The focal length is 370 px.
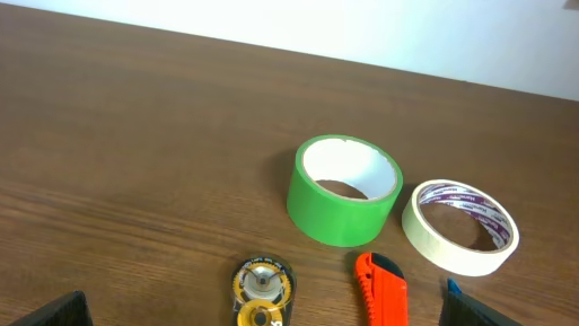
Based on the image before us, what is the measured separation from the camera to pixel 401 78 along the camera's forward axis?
22.96 inches

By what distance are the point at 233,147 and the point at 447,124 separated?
28.9 cm

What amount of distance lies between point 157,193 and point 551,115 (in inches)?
22.32

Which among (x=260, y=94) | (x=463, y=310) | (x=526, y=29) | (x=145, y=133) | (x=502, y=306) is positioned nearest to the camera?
(x=463, y=310)

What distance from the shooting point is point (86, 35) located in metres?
0.538

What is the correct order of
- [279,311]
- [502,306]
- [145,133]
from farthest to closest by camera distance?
1. [145,133]
2. [502,306]
3. [279,311]

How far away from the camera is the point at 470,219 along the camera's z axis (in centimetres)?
35.3

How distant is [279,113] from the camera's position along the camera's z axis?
17.64 inches

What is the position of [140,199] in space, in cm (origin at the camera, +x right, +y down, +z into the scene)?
(-12.8, 3.1, 30.6)

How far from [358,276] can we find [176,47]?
44.0cm

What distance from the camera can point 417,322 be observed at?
10.21 inches

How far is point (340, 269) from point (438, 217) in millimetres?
123

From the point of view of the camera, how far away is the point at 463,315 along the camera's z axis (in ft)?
0.284

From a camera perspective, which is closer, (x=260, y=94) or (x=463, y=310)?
(x=463, y=310)

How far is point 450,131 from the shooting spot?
18.88 inches

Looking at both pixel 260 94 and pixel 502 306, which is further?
pixel 260 94

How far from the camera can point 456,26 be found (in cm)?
56.6

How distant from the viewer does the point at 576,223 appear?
373 mm

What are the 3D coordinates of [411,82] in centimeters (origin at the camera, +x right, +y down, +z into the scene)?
(18.6, -12.3, 57.7)

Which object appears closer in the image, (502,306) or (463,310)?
(463,310)

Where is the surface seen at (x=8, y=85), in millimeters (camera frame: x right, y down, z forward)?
(-326, -91, 406)

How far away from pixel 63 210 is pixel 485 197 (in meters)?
0.366

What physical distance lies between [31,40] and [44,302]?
0.437 meters
